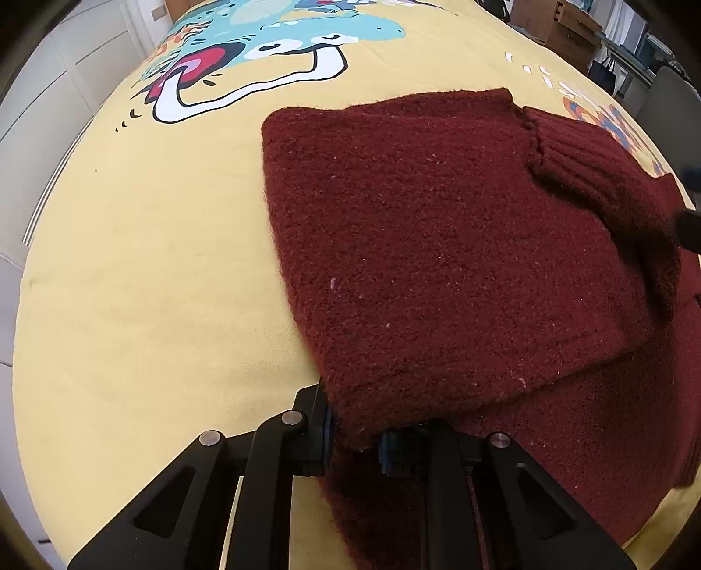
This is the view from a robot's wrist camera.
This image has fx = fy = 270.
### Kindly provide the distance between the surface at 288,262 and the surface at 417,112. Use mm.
140 mm

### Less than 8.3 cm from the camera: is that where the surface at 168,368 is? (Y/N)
N

